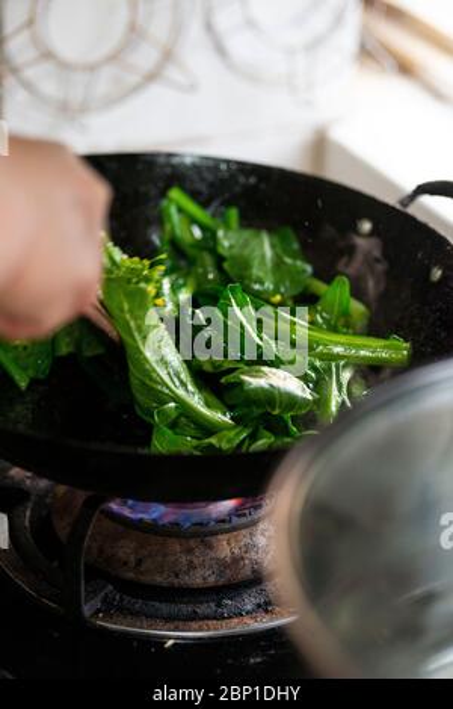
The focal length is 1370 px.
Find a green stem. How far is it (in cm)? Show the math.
Pixel: (342, 343)
Opposite edges: (254, 306), (408, 363)
Apparent size = √((408 - 254)² + (363 - 306)²) = 164 px
Real size ≈ 10.5 cm
Depth = focal length · real size / apparent size = 1370 · 10.5 / 164 = 87.7 cm
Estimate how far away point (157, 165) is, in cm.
100.7
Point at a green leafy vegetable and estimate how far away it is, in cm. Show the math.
Pixel: (153, 346)
Opposite edges: (114, 262), (207, 430)
Apparent size = √((207 - 114)² + (430 - 262)²) = 192 px
Real size ≈ 11.5 cm
Depth = focal length · real size / apparent size = 1370 · 11.5 / 192 = 82.1 cm
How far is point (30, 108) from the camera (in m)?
1.13
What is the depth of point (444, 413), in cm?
65.8
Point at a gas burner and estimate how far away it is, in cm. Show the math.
Pixel: (172, 540)
Opposite edges: (55, 526), (269, 551)
Apparent size = √((269 - 55)² + (551 - 526)²) = 215 px
Real size ≈ 13.3 cm
Depth = focal length · real size / apparent size = 1370 · 13.3 / 215 = 84.7 cm
